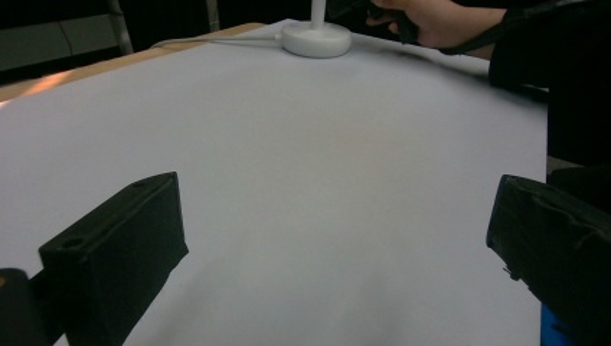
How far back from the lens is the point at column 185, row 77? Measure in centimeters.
Roughly 41.0 cm.
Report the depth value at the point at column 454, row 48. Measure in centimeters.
Approximately 43.6 cm.
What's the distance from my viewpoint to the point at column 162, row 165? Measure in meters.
Around 0.265 m.
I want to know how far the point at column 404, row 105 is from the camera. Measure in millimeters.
About 373 mm.
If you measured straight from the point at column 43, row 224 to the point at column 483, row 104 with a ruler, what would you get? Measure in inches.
Estimated: 17.8 in.
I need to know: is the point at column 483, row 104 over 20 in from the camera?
No
